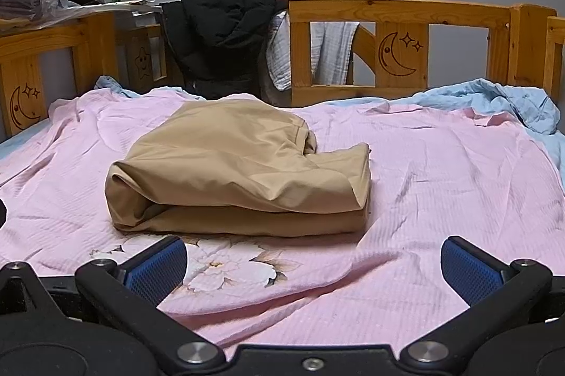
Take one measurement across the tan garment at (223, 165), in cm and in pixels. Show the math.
Real span ≈ 26.6 cm
Edge pixels: (115, 162), (369, 171)
Apparent span = √((369 - 115)² + (171 - 162)²) = 254 px
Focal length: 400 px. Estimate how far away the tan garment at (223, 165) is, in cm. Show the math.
Depth = focal length × real span / apparent span = 400 × 26.6 / 254 = 41.9 cm
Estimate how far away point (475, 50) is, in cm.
223.6
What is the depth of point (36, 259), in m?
0.30
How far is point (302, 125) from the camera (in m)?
0.59
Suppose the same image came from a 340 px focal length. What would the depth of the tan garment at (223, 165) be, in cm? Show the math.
Depth = focal length × real span / apparent span = 340 × 26.6 / 254 = 35.6 cm
